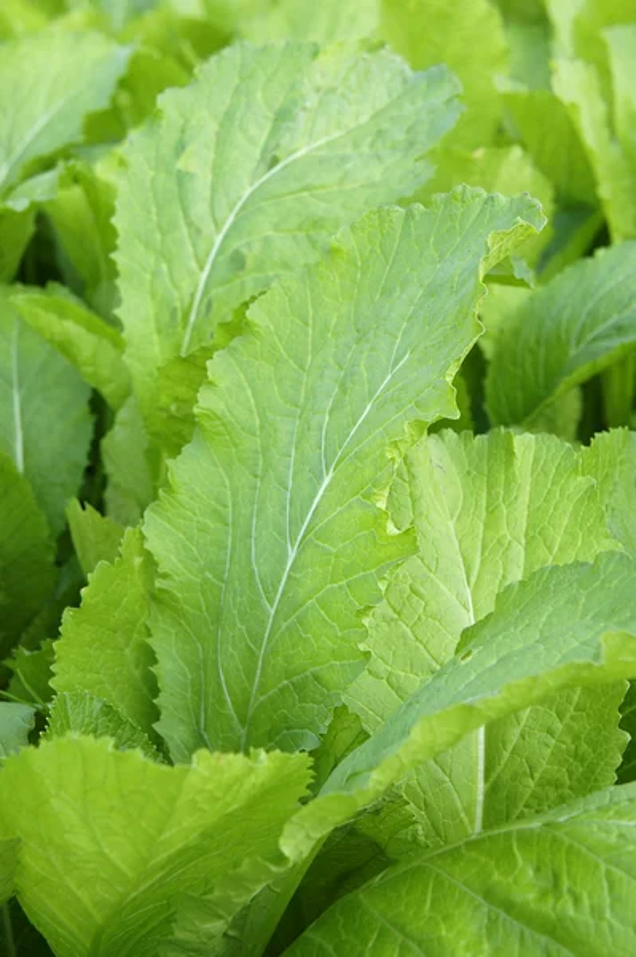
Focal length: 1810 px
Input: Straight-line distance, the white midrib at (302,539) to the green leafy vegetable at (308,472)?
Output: 27 millimeters
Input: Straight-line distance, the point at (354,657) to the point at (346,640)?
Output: 7 millimeters
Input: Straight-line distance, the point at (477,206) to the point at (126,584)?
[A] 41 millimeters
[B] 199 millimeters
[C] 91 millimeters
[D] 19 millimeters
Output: B
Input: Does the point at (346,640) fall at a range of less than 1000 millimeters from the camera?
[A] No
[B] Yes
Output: B
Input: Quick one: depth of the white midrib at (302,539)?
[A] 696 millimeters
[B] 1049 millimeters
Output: A
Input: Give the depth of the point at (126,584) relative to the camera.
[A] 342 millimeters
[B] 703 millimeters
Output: B
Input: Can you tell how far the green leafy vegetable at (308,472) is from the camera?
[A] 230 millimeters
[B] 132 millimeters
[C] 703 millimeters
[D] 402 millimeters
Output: C
